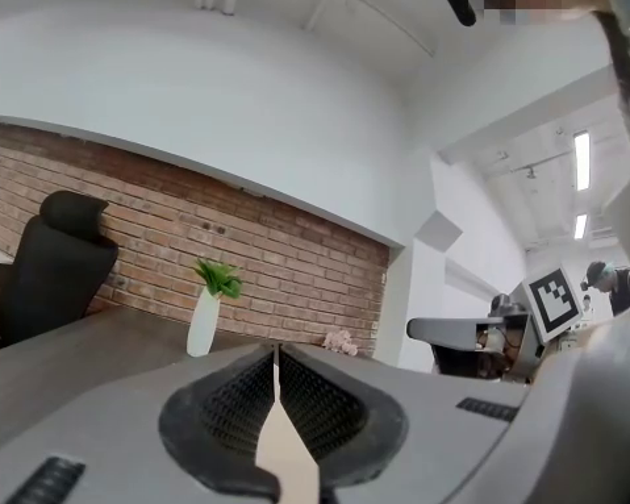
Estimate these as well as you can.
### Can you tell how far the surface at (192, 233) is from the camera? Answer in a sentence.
The surface at (192, 233) has a depth from the camera of 78.9 centimetres.

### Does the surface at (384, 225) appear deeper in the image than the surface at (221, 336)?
Yes

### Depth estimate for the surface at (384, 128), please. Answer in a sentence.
From the lens, the surface at (384, 128) is about 140.2 centimetres away.

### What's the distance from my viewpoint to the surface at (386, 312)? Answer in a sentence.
From the lens, the surface at (386, 312) is about 127.5 centimetres away.

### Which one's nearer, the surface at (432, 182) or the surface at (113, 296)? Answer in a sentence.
In the depth comparison of the surface at (432, 182) and the surface at (113, 296), the closer one is the surface at (113, 296).

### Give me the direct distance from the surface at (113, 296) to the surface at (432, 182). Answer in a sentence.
A straight line from the surface at (113, 296) to the surface at (432, 182) would be 185.0 centimetres long.

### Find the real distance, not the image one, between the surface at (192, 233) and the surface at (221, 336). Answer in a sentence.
The segment joining the surface at (192, 233) and the surface at (221, 336) has a length of 47.6 centimetres.

